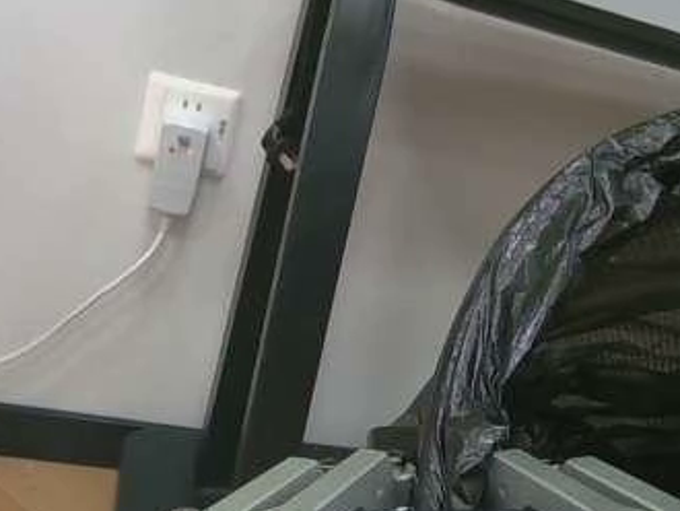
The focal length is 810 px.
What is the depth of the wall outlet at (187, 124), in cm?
74.0
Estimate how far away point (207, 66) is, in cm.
75.1
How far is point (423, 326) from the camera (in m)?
0.892
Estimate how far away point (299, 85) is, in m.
0.633
